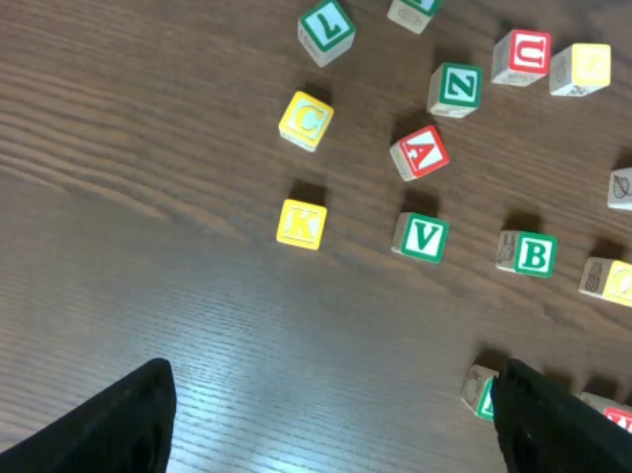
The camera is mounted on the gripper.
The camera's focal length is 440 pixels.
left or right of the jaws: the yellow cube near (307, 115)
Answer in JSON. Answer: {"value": "left"}
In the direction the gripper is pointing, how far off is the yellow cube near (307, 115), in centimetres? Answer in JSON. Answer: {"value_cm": 23.6}
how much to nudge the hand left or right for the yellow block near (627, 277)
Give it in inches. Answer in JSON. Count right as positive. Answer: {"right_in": 8.7}
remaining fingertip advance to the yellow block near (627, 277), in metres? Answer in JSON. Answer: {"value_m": 0.206}
